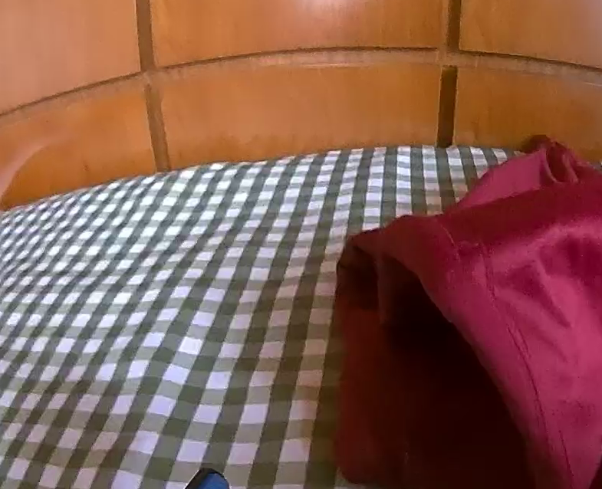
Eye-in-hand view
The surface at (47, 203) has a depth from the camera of 62 cm.
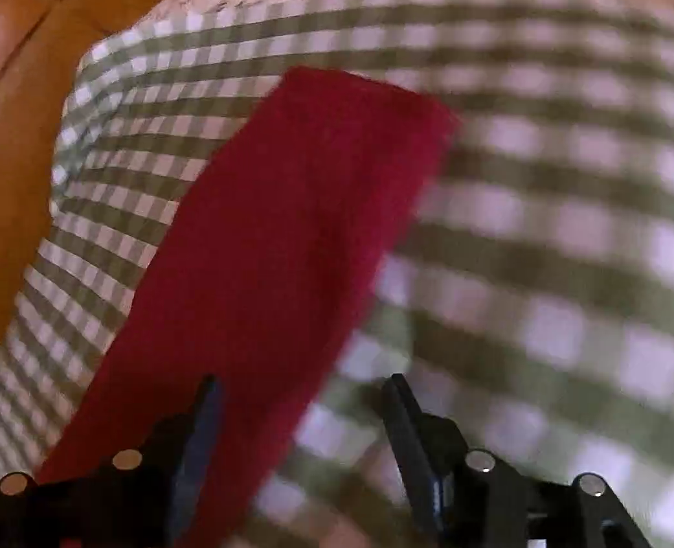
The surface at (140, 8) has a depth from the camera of 38 cm.
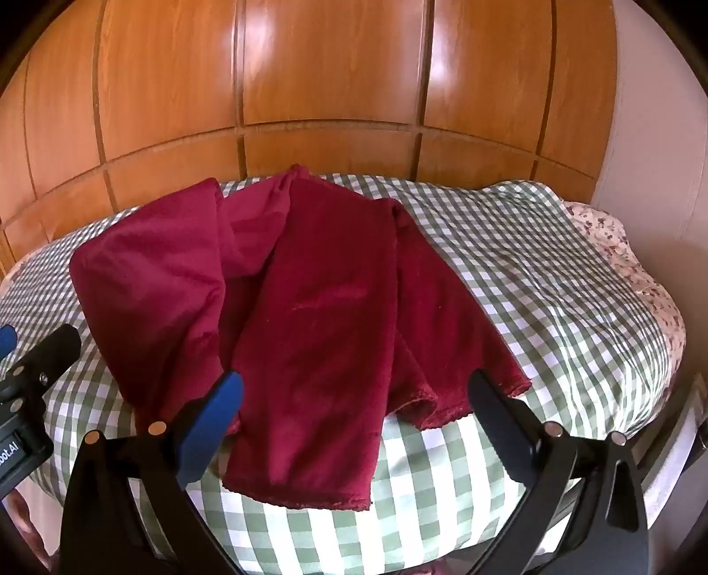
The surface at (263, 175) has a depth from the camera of 57 cm.
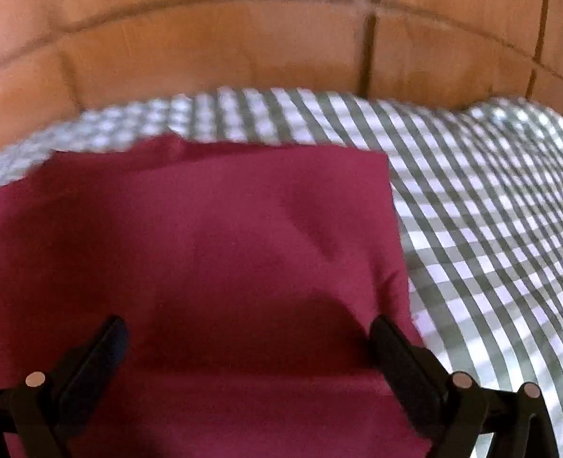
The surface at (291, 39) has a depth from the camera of 32 cm.
